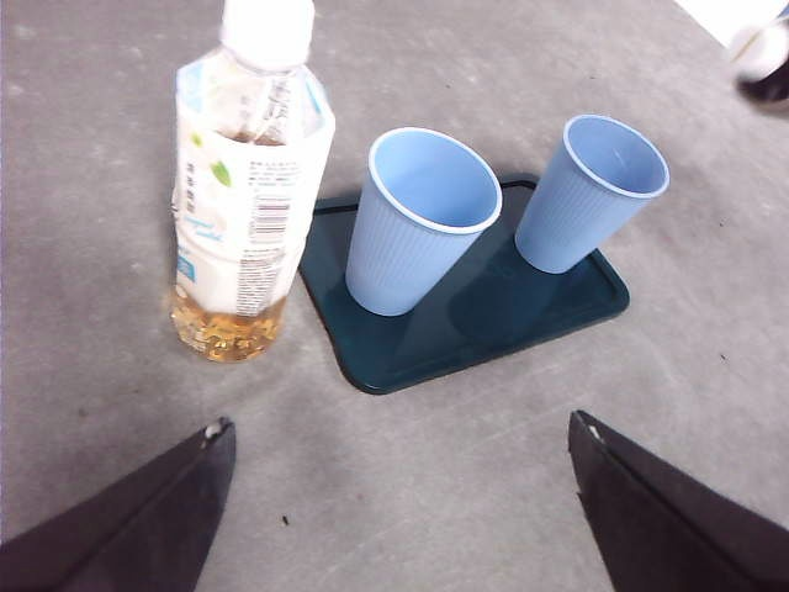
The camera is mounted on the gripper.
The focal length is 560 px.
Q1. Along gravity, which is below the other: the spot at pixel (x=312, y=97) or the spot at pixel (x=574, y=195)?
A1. The spot at pixel (x=574, y=195).

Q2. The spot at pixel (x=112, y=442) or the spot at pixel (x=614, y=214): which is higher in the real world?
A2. The spot at pixel (x=614, y=214).

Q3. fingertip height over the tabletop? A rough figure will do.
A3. 8 in.

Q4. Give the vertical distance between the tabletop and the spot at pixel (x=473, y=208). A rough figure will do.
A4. 3 in.

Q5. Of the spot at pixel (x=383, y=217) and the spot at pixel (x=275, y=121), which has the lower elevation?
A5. The spot at pixel (x=383, y=217).

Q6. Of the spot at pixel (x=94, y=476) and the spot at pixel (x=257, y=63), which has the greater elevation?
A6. The spot at pixel (x=257, y=63).

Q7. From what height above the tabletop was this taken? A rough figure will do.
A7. 12 in.

